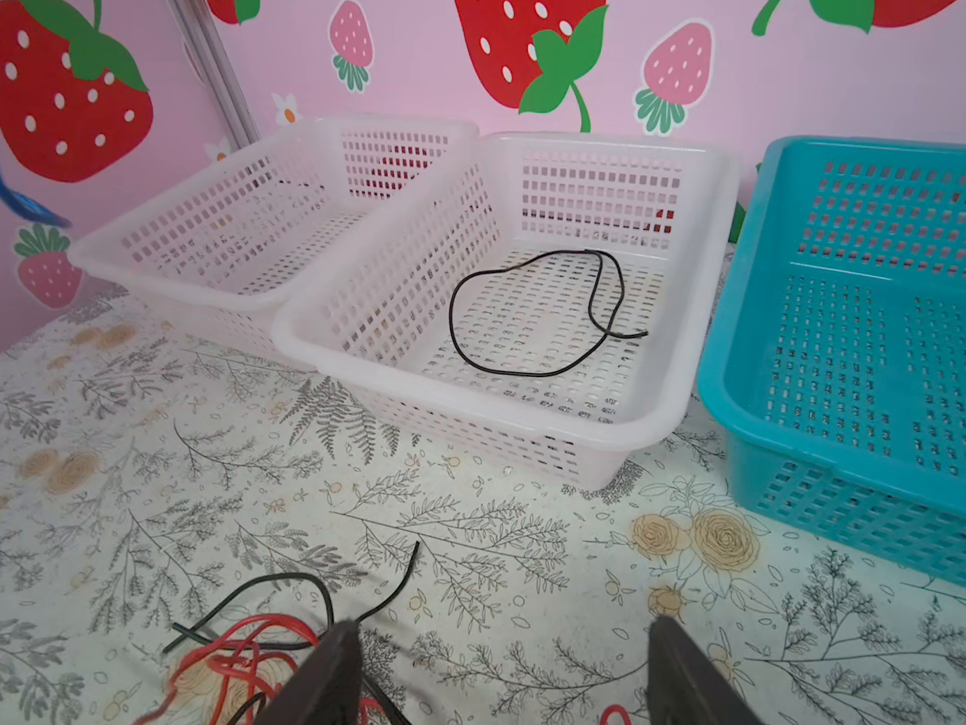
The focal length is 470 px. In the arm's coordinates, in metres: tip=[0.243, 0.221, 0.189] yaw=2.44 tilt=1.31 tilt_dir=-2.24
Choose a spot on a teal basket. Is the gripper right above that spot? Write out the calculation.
Teal basket: at (942, 365)
Going straight down, the gripper lands: below the picture
Offset right in the picture ~ 0.320 m
Offset up in the picture ~ 0.243 m
Picture right, in the arm's axes = (cos(yaw), sin(yaw)) = (cos(2.44), sin(2.44)) = (-0.764, 0.645)
Picture up, in the arm's axes = (-sin(yaw), cos(yaw)) = (-0.645, -0.764)
Move = offset right * picture right + offset up * picture up = 0.320 * (-0.764, 0.645) + 0.243 * (-0.645, -0.764) = (-0.401, 0.021) m
New position = tip + move = (0.243, 0.221) + (-0.401, 0.021) = (-0.158, 0.242) m
Length of the move = sqrt((-0.401)**2 + 0.021**2) = 0.402 m
Lined up (within 0.02 m)? 0.402 >= 0.02, so no
